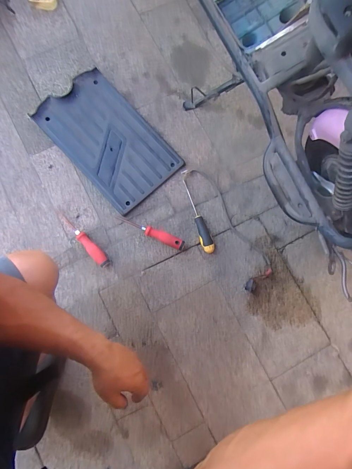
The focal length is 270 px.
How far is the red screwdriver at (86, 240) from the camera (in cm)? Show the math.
Edge pixels: (59, 212), (107, 265)
Physical size across the view: about 20.0 cm
Size in pixels = sqrt((107 - 59)^2 + (265 - 212)^2) = 72 px
Distance from the camera = focal length * physical size / size in pixels = 270 * 20.0 / 72 = 75.0 cm
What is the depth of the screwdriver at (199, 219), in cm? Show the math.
Edge pixels: (183, 179), (213, 252)
Physical size across the view: about 22.9 cm
Size in pixels = sqrt((213 - 183)^2 + (252 - 179)^2) = 79 px
Distance from the camera = focal length * physical size / size in pixels = 270 * 22.9 / 79 = 78.3 cm
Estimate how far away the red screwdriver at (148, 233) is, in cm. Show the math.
Edge pixels: (117, 216), (183, 247)
Physical size across the view: about 20.5 cm
Size in pixels = sqrt((183 - 117)^2 + (247 - 216)^2) = 73 px
Distance from the camera = focal length * physical size / size in pixels = 270 * 20.5 / 73 = 75.8 cm
